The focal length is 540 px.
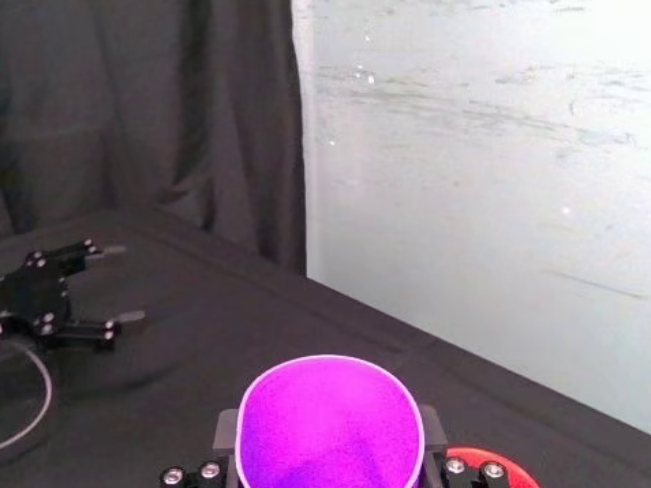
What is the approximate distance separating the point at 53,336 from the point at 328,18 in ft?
2.228

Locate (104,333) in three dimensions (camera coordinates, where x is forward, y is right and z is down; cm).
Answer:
(37.7, -16.0, 6.5)

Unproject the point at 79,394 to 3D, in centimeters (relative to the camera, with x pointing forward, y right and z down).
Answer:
(44.7, -21.3, 13.1)

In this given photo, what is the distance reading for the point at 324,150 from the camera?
0.957 meters

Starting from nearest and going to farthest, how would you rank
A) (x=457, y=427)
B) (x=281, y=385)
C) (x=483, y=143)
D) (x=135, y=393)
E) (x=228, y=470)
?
(x=228, y=470) < (x=281, y=385) < (x=457, y=427) < (x=135, y=393) < (x=483, y=143)

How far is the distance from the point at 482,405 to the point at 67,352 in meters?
0.384

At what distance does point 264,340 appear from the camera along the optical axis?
521 millimetres

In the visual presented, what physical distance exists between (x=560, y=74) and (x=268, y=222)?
53.2cm

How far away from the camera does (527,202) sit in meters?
0.727

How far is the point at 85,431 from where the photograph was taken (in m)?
0.408

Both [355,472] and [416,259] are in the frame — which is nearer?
[355,472]

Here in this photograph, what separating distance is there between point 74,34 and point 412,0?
1.558 ft

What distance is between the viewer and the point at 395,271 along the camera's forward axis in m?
0.930

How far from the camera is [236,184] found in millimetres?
954

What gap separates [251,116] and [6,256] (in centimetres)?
44.1

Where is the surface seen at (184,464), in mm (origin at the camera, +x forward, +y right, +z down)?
(379, -102, 161)

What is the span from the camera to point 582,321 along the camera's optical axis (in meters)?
0.722

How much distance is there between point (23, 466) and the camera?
1.227 feet

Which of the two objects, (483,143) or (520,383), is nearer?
(520,383)

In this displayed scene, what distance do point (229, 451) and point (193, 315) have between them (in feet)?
1.380

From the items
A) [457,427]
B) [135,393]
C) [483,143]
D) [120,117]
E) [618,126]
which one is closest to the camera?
[457,427]

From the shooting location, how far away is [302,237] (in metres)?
1.011

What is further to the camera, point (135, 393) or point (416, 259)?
point (416, 259)
